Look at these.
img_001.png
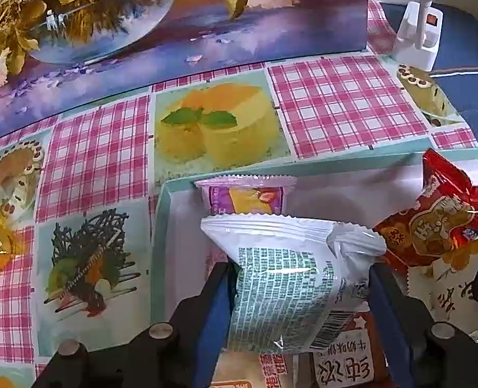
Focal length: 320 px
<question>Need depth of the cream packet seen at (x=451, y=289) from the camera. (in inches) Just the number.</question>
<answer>5.3</answer>
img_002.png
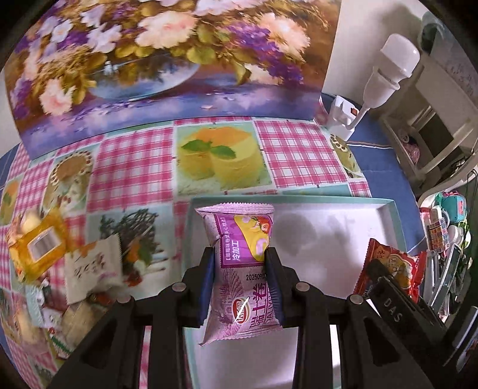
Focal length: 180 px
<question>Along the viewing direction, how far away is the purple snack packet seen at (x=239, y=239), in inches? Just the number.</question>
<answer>4.4</answer>
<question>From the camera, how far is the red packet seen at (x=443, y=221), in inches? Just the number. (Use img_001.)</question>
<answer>6.3</answer>
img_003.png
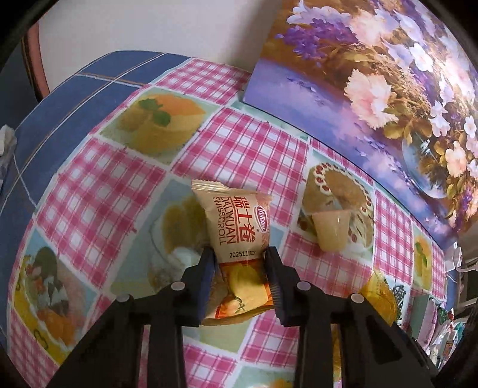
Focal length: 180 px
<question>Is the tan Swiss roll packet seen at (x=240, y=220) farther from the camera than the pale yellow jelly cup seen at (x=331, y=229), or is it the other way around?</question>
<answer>pale yellow jelly cup</answer>
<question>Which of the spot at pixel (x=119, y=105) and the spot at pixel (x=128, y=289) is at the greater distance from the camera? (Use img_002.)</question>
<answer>spot at pixel (x=119, y=105)</answer>
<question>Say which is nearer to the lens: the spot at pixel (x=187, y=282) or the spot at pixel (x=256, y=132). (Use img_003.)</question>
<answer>spot at pixel (x=187, y=282)</answer>
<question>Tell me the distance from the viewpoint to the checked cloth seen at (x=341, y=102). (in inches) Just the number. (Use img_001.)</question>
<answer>10.7</answer>
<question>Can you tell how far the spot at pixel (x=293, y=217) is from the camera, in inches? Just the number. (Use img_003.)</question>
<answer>6.6</answer>
